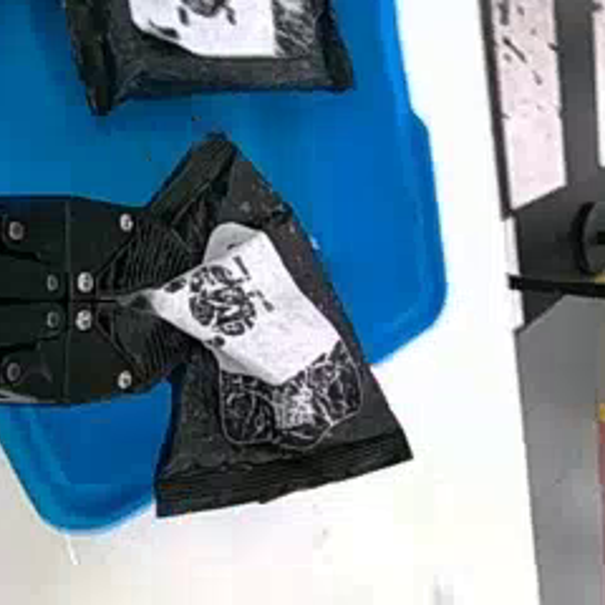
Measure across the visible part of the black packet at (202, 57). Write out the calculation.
Physical span: about 13.5 cm
Opposite edges: (74, 57), (349, 57)
Span in the image = 349 - 74 = 275 px
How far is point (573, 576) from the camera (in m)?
2.633
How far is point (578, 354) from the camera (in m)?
2.378
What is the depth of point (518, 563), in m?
0.596
